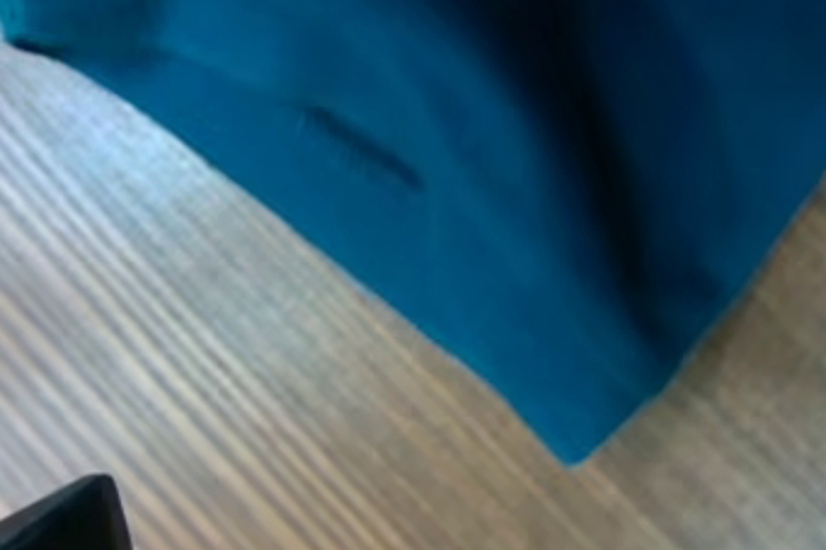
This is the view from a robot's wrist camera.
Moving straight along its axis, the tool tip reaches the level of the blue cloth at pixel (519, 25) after 6.3 centimeters.
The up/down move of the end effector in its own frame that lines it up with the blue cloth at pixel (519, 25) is 4.8 centimeters up.
